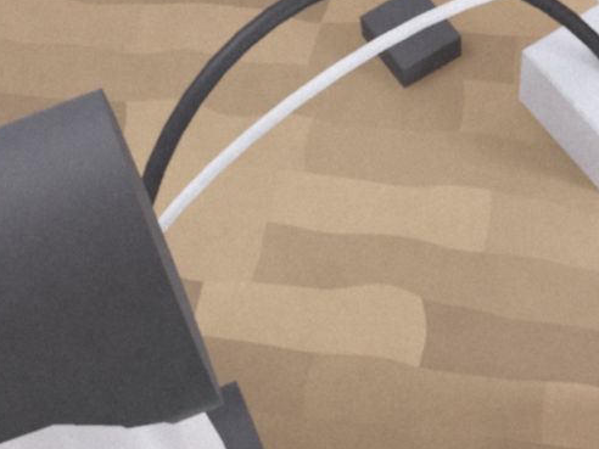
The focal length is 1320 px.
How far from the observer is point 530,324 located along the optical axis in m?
0.92

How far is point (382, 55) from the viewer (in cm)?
101.7

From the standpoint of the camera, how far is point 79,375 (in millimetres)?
354

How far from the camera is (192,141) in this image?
101.4 centimetres

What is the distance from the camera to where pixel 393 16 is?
3.322 feet

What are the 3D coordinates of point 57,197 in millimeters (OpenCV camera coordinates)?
(-65, -7, 352)

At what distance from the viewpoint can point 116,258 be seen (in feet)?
1.14

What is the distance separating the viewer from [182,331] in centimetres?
35.5

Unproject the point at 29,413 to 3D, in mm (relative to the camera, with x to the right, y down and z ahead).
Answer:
(-73, 51, 354)

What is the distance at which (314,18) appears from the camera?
3.455 ft

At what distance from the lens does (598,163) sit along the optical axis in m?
0.93
